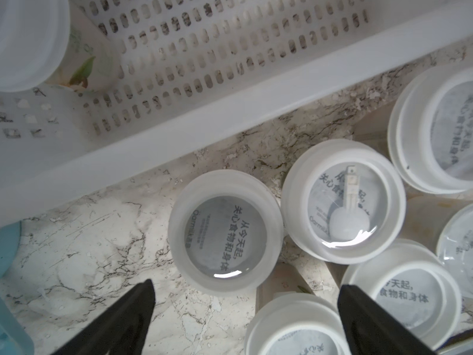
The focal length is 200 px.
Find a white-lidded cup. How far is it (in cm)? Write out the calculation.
Position in the image: (225, 230)
Edges: (169, 246), (282, 216)
Size in pixels = √((282 − 169)² + (246 − 216)²) = 117 px
Physical size ≈ 6.4 cm
Distance from the camera = focal length × physical size / size in pixels = 200 × 6.4 / 117 = 10.9 cm
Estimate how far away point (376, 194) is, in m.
0.114
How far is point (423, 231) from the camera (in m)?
0.150
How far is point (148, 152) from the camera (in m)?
0.080
